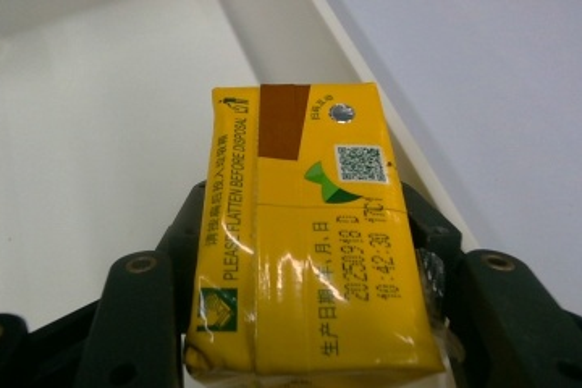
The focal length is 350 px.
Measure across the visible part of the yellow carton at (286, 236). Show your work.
Physical size ≈ 4.4 cm
Edges: (201, 236), (409, 236)
Apparent size = 409 − 201 = 208 px
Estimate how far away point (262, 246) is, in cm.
7.2
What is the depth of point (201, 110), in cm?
20.8
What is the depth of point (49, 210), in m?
0.189
